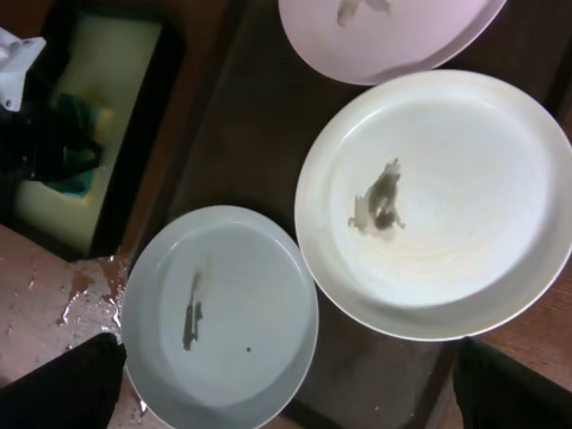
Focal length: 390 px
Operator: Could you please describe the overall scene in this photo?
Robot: Three plates with dark smudges on them rest on a dark brown surface, seen from above. At the upper left there is a dark-rimmed container holding something green and yellow, and wet drops are visible on the surface near the left edge. Dark shapes, likely parts of a gripper, show at the lower corners.
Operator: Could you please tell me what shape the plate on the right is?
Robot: Round
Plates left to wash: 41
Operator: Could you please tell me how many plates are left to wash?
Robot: There are 41 plates left to wash.
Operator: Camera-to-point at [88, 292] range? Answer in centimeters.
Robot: 42.2
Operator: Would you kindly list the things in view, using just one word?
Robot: Dishware
